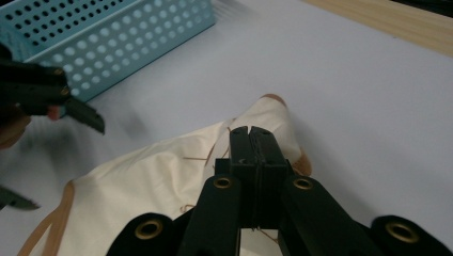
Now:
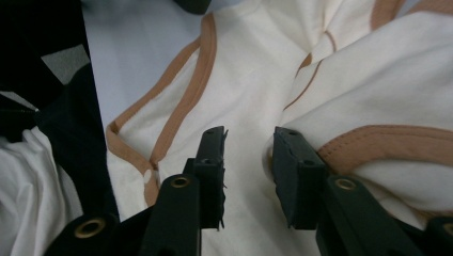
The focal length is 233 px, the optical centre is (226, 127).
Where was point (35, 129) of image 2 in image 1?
out of view
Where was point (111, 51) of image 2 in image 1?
out of view
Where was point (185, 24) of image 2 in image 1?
[57, 182]
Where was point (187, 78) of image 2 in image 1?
[47, 245]
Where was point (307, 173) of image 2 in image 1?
on the gripper
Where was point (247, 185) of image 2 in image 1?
out of view
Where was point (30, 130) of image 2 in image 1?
out of view
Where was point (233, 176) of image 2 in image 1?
out of view
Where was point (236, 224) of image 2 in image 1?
out of view
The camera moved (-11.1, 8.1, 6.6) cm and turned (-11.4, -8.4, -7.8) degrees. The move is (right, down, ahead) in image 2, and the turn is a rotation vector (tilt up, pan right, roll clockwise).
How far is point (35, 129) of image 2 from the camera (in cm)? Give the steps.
Match in image 1: out of view, so can't triangulate
Depth by eye ≈ 28.1 cm
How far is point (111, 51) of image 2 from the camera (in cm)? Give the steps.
Match in image 1: out of view, so can't triangulate
Depth by eye ≈ 23.2 cm
